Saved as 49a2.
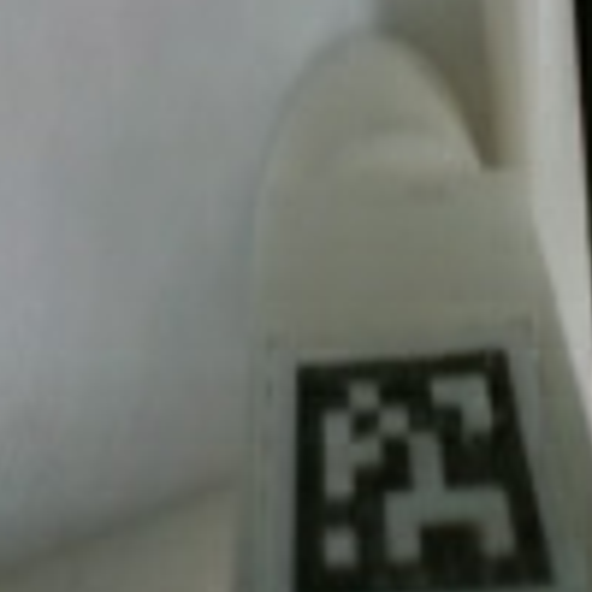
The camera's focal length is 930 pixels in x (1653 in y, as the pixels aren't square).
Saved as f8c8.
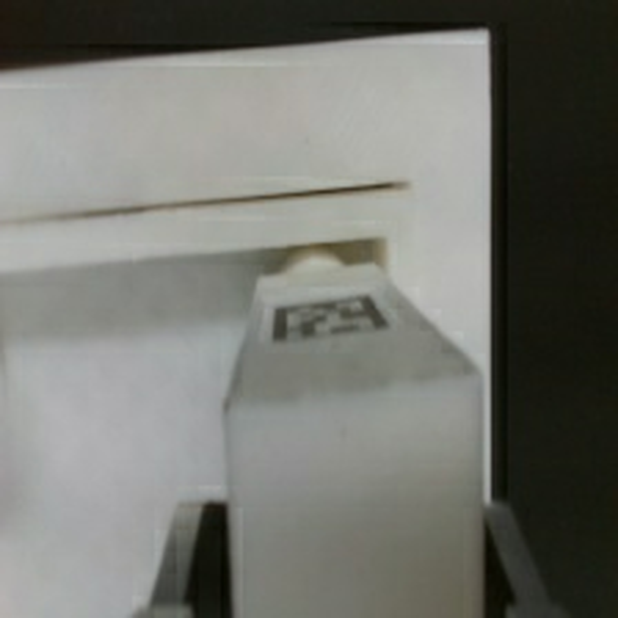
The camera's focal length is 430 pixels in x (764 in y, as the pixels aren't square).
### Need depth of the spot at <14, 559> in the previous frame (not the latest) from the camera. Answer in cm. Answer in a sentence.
Looking through the camera, the spot at <14, 559> in the previous frame (not the latest) is about 13 cm away.

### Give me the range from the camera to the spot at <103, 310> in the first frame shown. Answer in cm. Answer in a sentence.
The camera's distance to the spot at <103, 310> in the first frame shown comes out to 13 cm.

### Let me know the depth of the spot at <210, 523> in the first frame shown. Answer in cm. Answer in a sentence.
Measured from the camera, the spot at <210, 523> in the first frame shown is 13 cm away.

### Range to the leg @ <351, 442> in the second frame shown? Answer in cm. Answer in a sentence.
The camera sees the leg @ <351, 442> in the second frame shown at a depth of 6 cm.

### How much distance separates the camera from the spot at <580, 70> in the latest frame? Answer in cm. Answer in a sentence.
The range from the camera to the spot at <580, 70> in the latest frame is 14 cm.

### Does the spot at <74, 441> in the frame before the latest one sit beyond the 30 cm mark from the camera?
nope

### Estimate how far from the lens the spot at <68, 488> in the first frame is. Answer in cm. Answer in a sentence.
The image puts the spot at <68, 488> in the first frame at a depth of 13 cm.

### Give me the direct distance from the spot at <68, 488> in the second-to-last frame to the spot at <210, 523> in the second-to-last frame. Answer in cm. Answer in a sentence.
The actual distance between the spot at <68, 488> in the second-to-last frame and the spot at <210, 523> in the second-to-last frame is close to 2 cm.

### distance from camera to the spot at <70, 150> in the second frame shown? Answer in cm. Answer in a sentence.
The camera sees the spot at <70, 150> in the second frame shown at a depth of 11 cm.

